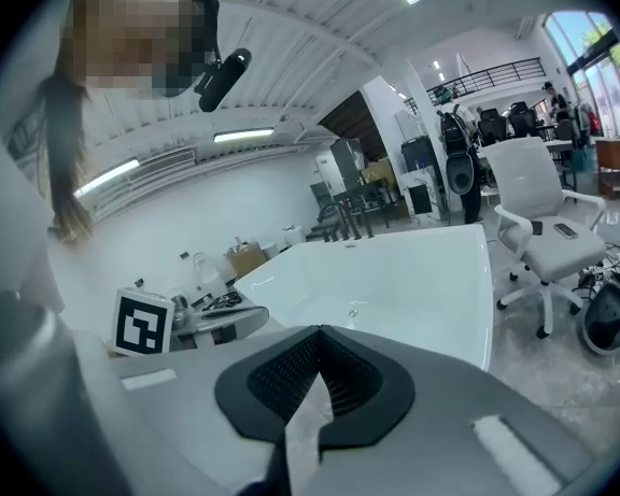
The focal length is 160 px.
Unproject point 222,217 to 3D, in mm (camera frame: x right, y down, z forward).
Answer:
(-1975, -675, 3431)

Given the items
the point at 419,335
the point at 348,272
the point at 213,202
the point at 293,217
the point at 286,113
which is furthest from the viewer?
the point at 293,217

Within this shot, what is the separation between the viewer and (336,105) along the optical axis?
272.8 centimetres

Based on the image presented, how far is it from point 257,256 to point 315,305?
2107 millimetres

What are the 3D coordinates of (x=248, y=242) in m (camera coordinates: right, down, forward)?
(-1.461, -0.128, 3.746)

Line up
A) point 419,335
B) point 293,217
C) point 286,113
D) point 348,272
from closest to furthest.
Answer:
point 419,335
point 348,272
point 286,113
point 293,217

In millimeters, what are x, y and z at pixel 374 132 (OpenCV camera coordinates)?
(1617, -3001, 3519)

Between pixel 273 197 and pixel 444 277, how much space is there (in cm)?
414.2

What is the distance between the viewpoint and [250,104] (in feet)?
7.043

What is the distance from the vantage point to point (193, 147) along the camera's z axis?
245.2cm

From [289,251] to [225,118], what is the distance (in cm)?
234.8

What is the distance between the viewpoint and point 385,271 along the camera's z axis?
2.876 ft

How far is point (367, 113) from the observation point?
9.651ft

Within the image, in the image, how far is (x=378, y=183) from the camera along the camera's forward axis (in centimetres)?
253.6

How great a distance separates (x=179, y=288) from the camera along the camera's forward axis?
273.7cm

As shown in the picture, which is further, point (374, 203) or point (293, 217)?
point (293, 217)

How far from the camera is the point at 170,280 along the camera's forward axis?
2.773 meters

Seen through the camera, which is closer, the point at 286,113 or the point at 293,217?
the point at 286,113

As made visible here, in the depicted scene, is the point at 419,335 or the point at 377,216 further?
the point at 377,216

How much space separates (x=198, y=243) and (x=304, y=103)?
11.889 ft

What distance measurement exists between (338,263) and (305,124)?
12.343ft

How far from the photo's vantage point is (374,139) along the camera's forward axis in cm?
368.7

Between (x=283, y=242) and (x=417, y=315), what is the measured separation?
3792mm
